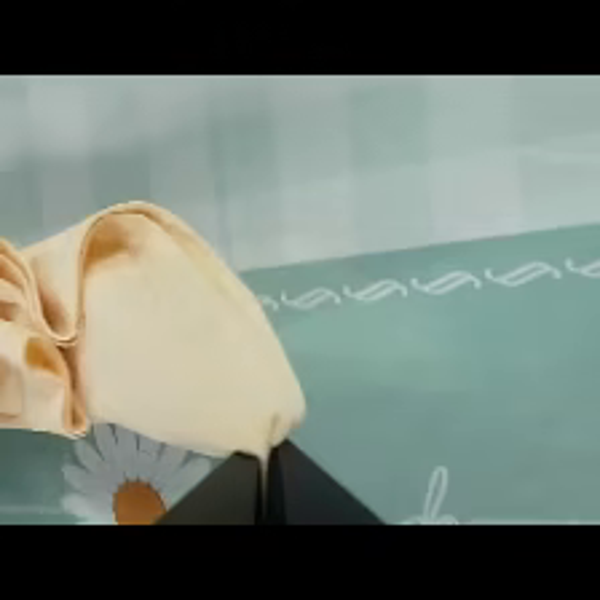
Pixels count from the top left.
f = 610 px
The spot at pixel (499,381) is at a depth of 30.7 centimetres.
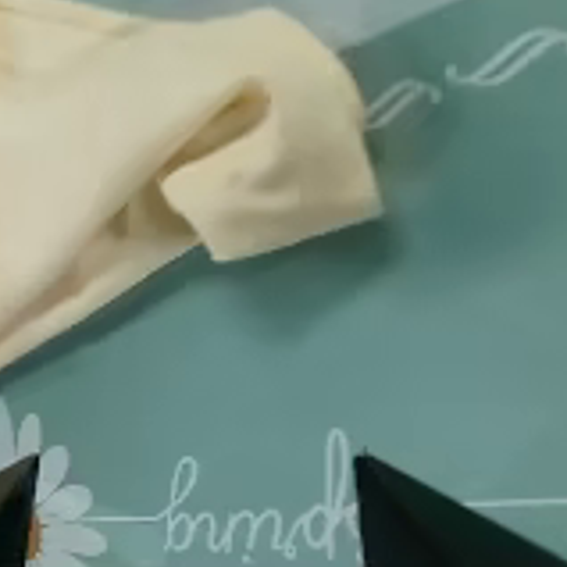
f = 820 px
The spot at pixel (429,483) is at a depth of 25.2 centimetres.
